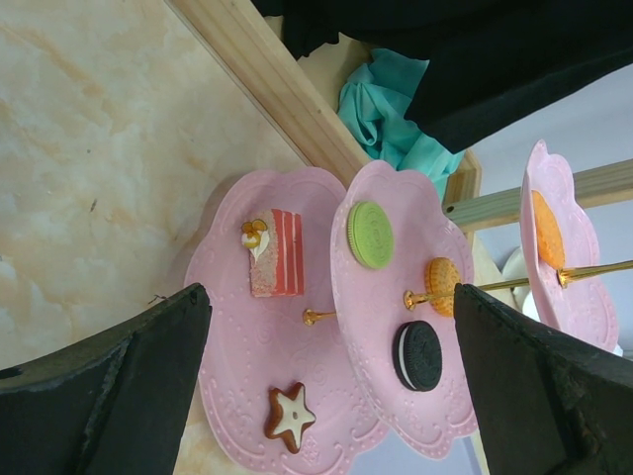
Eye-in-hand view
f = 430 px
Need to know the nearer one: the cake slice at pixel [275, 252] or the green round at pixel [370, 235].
the green round
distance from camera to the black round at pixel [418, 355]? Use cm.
roughly 28.0 cm
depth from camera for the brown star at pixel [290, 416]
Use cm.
roughly 32.0 cm
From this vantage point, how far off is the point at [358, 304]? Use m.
roughly 0.258 m
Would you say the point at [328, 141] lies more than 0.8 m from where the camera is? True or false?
false
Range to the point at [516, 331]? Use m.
roughly 0.099 m
